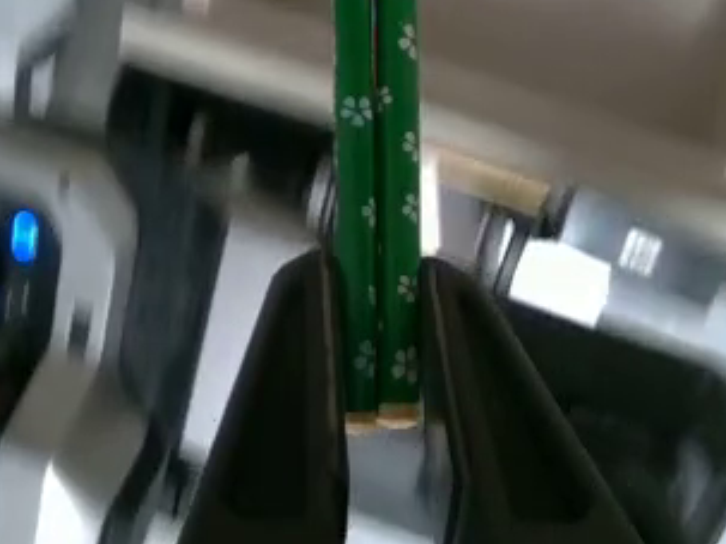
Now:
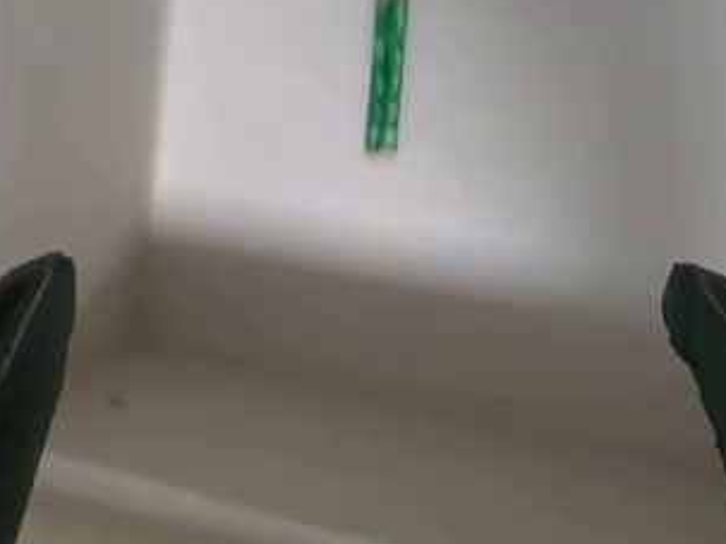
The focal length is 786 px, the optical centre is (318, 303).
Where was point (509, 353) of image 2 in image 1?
[542, 33]
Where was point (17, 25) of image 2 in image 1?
out of view
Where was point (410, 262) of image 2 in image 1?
out of view
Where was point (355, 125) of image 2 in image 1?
out of view
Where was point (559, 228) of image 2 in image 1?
out of view
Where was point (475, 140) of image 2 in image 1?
out of view
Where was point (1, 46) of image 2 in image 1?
out of view
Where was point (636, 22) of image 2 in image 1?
out of view
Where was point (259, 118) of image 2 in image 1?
out of view
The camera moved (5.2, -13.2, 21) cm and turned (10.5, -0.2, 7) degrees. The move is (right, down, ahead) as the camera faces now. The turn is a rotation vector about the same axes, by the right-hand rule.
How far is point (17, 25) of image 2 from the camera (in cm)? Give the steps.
In image 1: out of view, so can't triangulate
Estimated depth ~ 27.3 cm
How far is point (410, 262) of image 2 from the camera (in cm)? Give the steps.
In image 1: out of view, so can't triangulate
Estimated depth ~ 38.1 cm
